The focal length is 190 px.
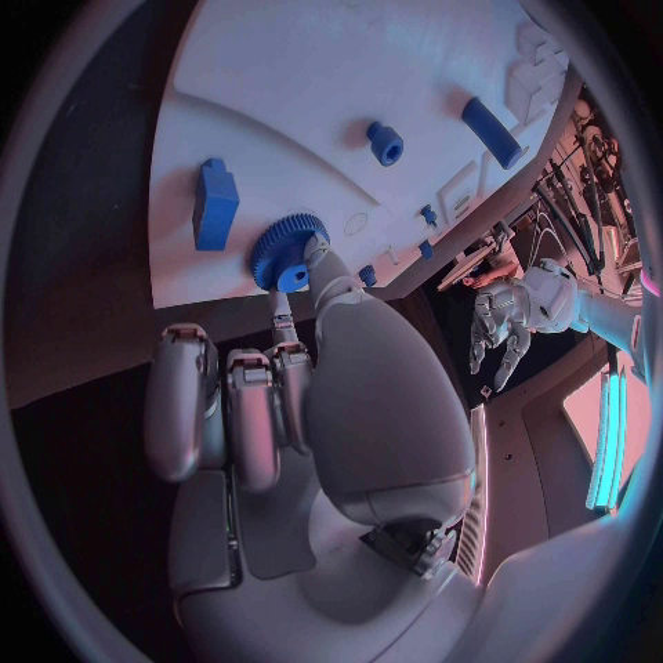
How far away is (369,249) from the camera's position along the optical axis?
197 mm

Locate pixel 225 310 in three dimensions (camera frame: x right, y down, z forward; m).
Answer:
(-0.096, -0.016, 0.163)

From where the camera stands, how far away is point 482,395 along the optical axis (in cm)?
225.3

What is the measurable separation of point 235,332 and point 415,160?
0.225 m

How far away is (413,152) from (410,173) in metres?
0.019

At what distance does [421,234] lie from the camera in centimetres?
23.4

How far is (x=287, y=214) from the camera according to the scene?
0.104m

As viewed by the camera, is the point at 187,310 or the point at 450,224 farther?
the point at 450,224

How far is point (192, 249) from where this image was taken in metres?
0.084

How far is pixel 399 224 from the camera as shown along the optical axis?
181 mm

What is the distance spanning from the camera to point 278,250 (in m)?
0.110

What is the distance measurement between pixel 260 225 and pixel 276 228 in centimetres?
1.0

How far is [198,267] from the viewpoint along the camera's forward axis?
9.7cm

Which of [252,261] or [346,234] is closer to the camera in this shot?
[252,261]

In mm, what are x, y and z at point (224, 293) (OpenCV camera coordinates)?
(-81, -24, 135)

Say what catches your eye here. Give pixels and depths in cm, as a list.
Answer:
- blue gear [287,249]: 11.3 cm

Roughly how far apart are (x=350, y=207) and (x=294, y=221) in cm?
4.6

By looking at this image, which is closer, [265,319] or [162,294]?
[162,294]
